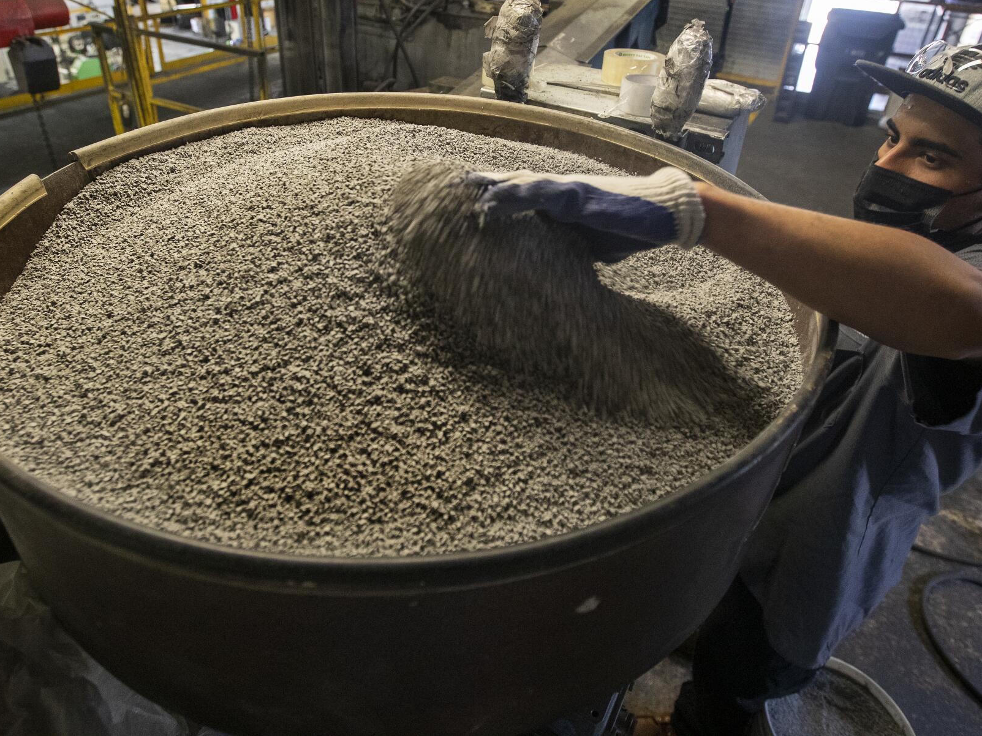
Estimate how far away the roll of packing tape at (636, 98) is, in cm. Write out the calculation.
Endpoints: (638, 74), (638, 116)
Physical size ≈ 15.0 cm
Size in the image = 116 − 74 = 42 px
Focal length ≈ 660 px
Distance = focal length × physical size ÷ size in the image = 660 × 15.0 ÷ 42 = 235.7 cm
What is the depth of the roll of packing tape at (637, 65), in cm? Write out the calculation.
Endpoints: (602, 64), (663, 67)
Physical size ≈ 25.0 cm
Size in the image = √((663 − 602)² + (67 − 64)²) = 61 px
Distance = focal length × physical size ÷ size in the image = 660 × 25.0 ÷ 61 = 270.5 cm
